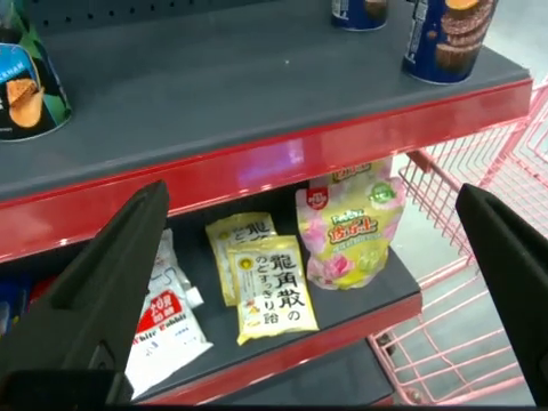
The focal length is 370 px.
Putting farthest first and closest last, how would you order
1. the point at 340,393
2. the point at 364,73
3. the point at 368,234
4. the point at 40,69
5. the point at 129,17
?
the point at 340,393
the point at 368,234
the point at 129,17
the point at 364,73
the point at 40,69

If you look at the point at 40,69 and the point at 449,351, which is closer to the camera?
the point at 40,69

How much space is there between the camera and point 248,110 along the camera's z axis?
0.317 meters

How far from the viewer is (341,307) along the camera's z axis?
647 mm

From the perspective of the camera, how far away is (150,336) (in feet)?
1.918

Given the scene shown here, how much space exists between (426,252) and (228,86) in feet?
4.031

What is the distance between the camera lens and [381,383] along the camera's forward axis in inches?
36.77

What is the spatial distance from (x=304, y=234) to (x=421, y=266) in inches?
35.51

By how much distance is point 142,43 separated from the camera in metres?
0.433

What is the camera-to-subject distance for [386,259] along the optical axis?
67.2cm

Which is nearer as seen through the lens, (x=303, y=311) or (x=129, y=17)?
(x=129, y=17)

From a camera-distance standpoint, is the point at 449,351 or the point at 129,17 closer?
the point at 129,17

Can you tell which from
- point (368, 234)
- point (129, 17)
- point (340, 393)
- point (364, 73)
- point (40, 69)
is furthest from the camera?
point (340, 393)

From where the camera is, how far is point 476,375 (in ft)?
3.395

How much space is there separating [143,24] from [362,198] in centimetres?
38.6

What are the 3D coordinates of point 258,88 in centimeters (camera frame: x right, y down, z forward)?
(-1.4, -10.6, 34.5)

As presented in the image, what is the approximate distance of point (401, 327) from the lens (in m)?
1.131

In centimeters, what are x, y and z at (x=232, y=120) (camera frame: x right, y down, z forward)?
(-3.4, -6.9, 30.8)

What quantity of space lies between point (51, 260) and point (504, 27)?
3.330 metres

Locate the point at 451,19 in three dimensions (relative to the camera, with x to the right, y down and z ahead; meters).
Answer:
(0.146, -0.153, 0.305)

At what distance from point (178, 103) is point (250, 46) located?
0.435 feet

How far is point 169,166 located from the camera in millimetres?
279

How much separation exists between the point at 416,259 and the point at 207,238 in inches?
35.37
